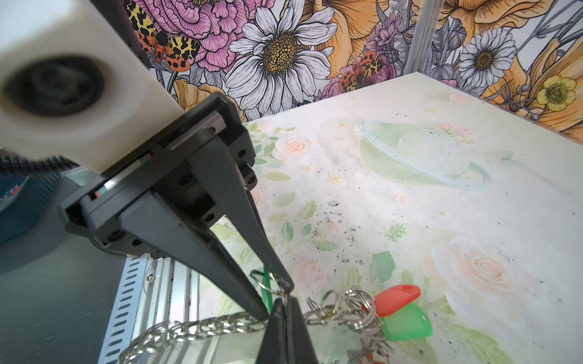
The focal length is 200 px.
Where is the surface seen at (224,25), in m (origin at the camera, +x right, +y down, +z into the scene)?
(-0.149, -0.382, 0.499)

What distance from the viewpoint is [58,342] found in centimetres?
28.6

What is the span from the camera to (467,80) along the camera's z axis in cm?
56.6

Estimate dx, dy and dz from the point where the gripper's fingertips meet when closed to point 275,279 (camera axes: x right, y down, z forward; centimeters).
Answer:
(-0.4, -1.0, 0.6)

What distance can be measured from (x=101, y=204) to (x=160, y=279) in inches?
11.02

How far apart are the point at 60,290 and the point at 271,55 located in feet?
2.127

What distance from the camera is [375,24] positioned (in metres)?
0.586

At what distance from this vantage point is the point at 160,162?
4.04 inches

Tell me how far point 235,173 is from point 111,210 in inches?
2.31

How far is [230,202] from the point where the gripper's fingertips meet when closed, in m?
0.054

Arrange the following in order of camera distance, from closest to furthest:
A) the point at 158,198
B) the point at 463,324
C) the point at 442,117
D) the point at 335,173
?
1. the point at 158,198
2. the point at 463,324
3. the point at 335,173
4. the point at 442,117

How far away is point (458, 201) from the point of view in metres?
0.334

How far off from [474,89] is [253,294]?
0.761 meters

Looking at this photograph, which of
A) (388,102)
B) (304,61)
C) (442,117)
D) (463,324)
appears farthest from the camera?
(304,61)

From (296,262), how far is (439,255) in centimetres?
20.0

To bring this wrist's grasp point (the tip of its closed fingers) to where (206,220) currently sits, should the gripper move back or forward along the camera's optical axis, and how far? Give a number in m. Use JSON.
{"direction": "forward", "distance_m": 0.049}

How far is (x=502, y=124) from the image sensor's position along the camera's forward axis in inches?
17.21

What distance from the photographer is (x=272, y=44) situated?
0.551 meters

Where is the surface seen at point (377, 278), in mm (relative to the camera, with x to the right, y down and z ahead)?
(125, 110, 277)

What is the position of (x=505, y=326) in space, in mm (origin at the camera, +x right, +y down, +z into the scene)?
(244, 138, 226)

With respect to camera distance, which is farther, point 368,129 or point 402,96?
point 402,96

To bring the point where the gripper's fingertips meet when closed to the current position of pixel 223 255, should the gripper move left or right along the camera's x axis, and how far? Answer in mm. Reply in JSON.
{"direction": "left", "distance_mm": 31}

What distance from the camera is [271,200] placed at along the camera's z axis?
0.394 meters

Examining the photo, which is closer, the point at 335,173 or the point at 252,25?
the point at 335,173

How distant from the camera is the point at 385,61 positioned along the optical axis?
0.663m

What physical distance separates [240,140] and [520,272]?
370mm

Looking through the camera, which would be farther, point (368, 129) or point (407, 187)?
point (368, 129)
